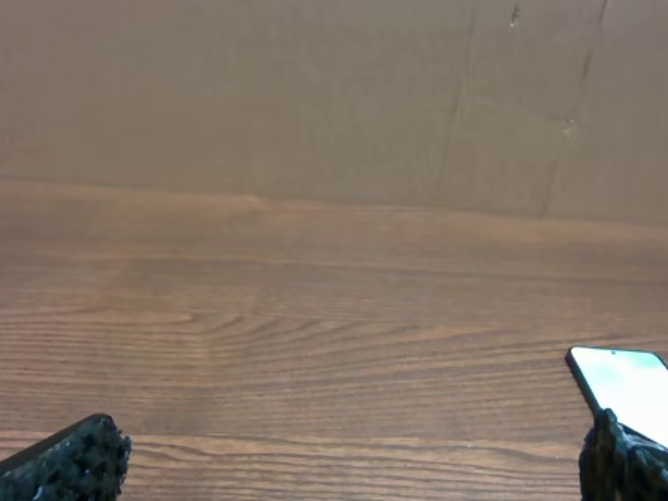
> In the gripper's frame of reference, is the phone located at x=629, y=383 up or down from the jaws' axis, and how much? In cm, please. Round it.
16 down
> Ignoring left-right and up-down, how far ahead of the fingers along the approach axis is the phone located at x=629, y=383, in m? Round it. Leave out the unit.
0.22
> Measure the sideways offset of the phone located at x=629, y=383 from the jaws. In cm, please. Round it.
20 to the right
